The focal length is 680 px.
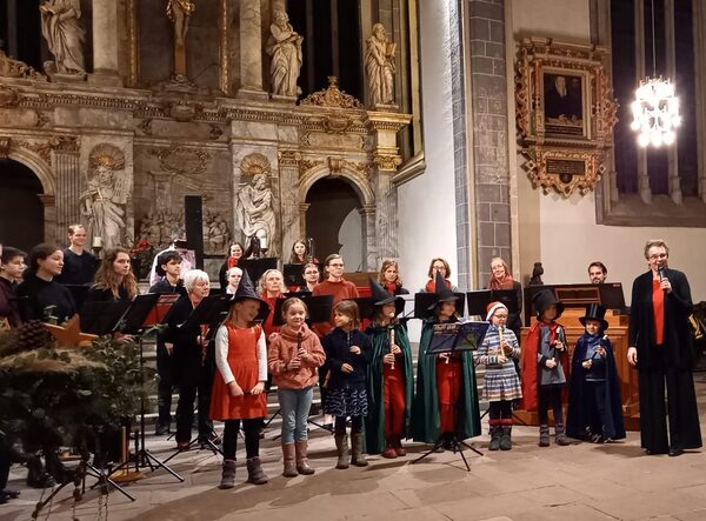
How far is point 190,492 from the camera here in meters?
4.93

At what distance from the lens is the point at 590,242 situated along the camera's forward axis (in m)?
11.9

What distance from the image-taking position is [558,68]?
38.2 feet

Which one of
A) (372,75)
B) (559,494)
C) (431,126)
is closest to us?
(559,494)

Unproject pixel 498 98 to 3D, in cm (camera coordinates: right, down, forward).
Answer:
(239, -267, 1117)

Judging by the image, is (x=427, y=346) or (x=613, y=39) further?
(x=613, y=39)

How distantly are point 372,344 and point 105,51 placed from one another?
33.0ft

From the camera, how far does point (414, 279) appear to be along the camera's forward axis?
550 inches

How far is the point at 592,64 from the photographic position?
39.1 ft

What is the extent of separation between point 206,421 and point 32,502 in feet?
5.63

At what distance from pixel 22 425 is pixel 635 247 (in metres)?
11.4

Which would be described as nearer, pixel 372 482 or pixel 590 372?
pixel 372 482

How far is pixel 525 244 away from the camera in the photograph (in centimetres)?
1146

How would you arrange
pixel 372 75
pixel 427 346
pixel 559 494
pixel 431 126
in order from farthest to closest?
1. pixel 372 75
2. pixel 431 126
3. pixel 427 346
4. pixel 559 494

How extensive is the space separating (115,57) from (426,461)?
35.8ft

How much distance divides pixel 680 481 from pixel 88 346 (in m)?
4.12

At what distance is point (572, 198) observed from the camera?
1177 centimetres

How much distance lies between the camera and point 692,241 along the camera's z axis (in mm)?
12898

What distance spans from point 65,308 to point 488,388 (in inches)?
144

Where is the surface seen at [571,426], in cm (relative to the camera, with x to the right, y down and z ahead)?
(208, 158, 647)

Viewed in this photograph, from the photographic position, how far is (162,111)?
13922 mm

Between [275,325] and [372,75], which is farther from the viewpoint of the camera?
[372,75]

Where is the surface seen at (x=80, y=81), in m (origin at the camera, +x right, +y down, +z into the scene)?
(-5.21, -3.42, 13.02)
